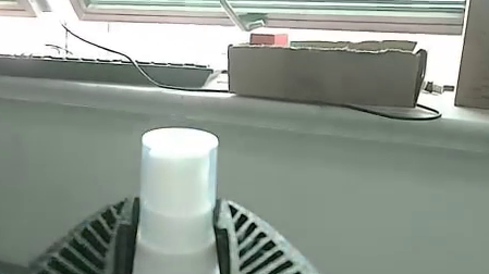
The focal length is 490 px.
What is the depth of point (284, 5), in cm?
89.2
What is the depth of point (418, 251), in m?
0.485
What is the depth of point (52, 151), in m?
0.627
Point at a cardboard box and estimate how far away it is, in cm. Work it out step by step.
Position in the image: (370, 72)
Edges: (229, 74), (424, 74)
Size in pixels = 424 - 229 = 195 px
Real size ≈ 17.8 cm
Distance from the camera = focal length · real size / size in pixels = 490 · 17.8 / 195 = 44.7 cm
